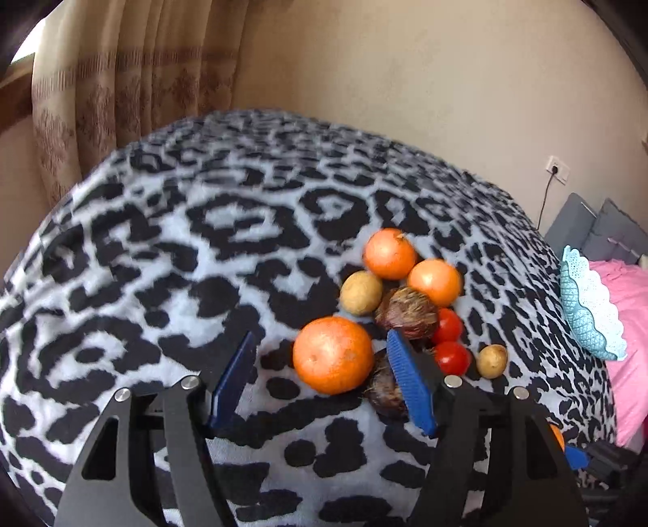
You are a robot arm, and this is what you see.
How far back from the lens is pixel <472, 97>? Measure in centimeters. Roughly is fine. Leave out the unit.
69
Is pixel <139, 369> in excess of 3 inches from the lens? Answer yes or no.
yes
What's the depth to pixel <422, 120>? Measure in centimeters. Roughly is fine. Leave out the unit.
81
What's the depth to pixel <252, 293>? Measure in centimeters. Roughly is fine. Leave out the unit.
15
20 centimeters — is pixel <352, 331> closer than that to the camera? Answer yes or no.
yes
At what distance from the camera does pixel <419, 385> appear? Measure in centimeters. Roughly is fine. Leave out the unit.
7
